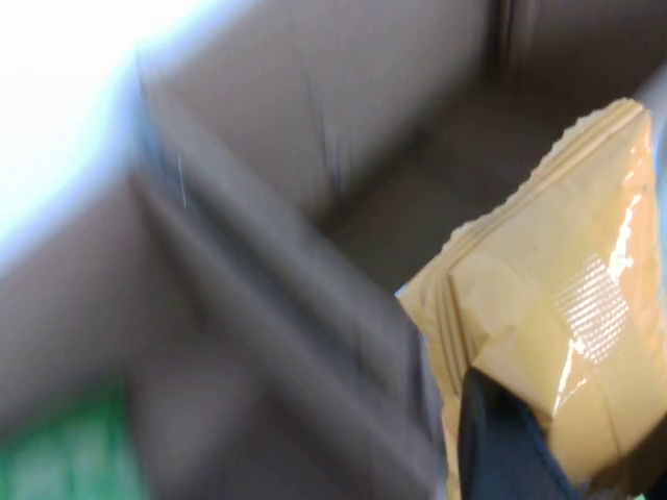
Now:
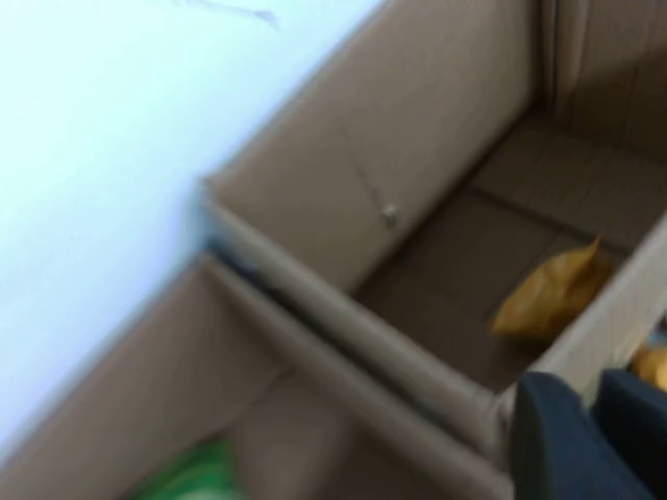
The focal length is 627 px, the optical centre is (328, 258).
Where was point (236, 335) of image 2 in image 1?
[155, 267]
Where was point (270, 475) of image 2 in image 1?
[174, 418]
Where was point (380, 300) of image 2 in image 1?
hidden
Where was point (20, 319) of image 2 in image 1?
out of view
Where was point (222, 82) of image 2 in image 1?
out of view
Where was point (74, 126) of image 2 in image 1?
out of view
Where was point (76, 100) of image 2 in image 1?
out of view
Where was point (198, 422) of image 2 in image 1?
[103, 354]
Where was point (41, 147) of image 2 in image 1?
out of view
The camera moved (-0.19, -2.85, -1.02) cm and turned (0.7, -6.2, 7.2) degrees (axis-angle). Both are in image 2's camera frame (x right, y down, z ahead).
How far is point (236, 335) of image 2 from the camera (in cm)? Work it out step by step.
In image 1: (155, 267)
Lens distortion: small
With the camera's turn undone = (155, 267) rotated by (-0.7, 6.2, -7.2) degrees = (229, 291)
Disparity in y = 291 - 335 = -44 px
Pixels from centre = 291 - 258 = 33 px
Depth = (focal length · move down - pixels from centre · move ahead) / disparity = (627 · (-2.85) - 33 · (-1.02)) / (-44) = (-1786.95 - (-33.66)) / (-44) = -1753.29 / (-44) = 39.8 cm
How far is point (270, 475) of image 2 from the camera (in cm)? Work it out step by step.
In image 1: (174, 418)
Lens distortion: small
With the camera's turn undone = (174, 418) rotated by (-0.7, 6.2, -7.2) degrees = (265, 437)
Disparity in y = 437 - 475 = -38 px
Pixels from centre = 437 - 258 = 179 px
Depth = (focal length · move down - pixels from centre · move ahead) / disparity = (627 · (-2.85) - 179 · (-1.02)) / (-38) = (-1786.95 - (-182.58)) / (-38) = -1604.37 / (-38) = 42.2 cm
